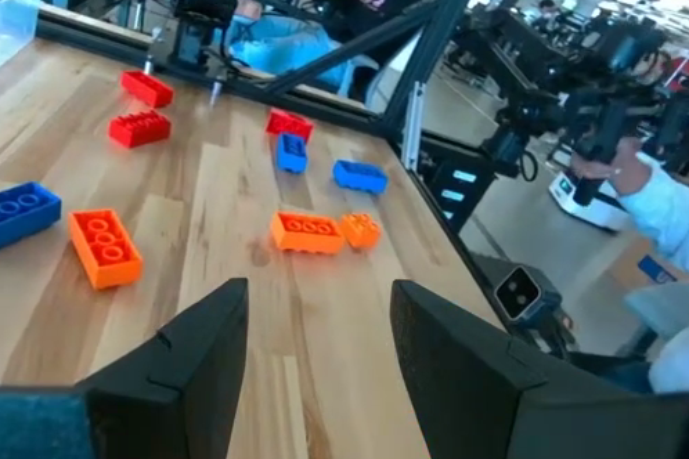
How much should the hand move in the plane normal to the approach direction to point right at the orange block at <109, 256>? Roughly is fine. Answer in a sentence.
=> To center the orange block at <109, 256> on the tool axis, the gripper moves 137 millimeters to the left and 76 millimeters down.
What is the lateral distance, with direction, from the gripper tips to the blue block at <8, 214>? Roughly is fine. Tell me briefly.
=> Probably 206 millimeters to the left.
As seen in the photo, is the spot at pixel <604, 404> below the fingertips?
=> Yes.
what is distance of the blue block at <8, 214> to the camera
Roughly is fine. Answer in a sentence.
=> The camera is 312 millimeters from the blue block at <8, 214>.
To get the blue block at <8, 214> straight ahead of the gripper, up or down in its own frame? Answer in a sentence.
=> In the gripper's own frame, the vertical direction toward the blue block at <8, 214> is down.
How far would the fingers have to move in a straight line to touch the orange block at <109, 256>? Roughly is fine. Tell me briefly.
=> About 251 millimeters from the orange block at <109, 256>.
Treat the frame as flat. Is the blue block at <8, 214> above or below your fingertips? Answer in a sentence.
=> The blue block at <8, 214> appears above the fingertips in the frame.
